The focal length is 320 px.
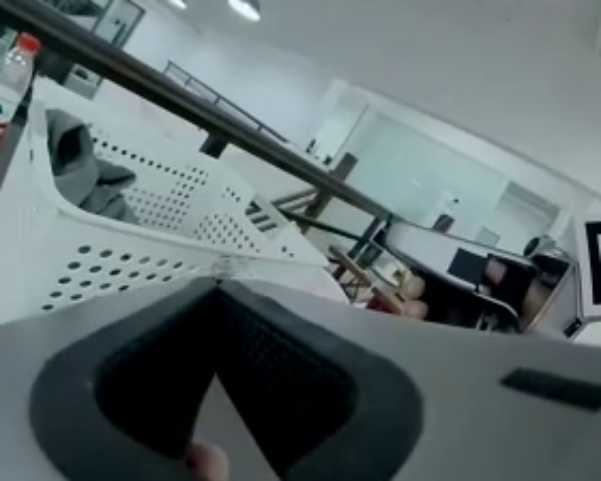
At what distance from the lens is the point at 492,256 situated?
0.227m

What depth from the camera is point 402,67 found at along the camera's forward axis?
3873mm

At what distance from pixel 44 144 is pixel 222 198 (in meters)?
0.362

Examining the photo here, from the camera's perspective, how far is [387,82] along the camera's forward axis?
400.7cm

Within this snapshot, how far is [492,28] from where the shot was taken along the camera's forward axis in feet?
10.388

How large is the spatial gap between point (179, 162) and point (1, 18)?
0.486m

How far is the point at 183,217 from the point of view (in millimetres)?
541

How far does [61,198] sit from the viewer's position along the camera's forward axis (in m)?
0.153

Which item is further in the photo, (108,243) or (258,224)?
(258,224)

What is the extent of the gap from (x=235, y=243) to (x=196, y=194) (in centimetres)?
11.3

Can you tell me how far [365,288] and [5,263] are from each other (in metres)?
1.476

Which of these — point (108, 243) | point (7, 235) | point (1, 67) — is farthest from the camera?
point (1, 67)

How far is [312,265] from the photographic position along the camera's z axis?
1.313 ft

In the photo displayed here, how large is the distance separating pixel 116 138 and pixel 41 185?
262mm

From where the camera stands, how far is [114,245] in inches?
7.62

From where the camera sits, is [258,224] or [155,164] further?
[258,224]

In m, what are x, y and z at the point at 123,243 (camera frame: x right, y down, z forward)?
(-0.113, 0.008, 0.196)

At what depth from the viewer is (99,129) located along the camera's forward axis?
0.346 meters

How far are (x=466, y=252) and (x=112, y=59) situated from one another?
2.406 feet

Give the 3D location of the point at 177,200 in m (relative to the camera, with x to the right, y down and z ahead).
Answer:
(-0.199, -0.058, 0.509)

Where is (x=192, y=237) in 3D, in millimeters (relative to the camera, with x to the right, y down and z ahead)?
(-184, 0, 555)

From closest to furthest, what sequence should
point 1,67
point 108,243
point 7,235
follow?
point 108,243 < point 7,235 < point 1,67
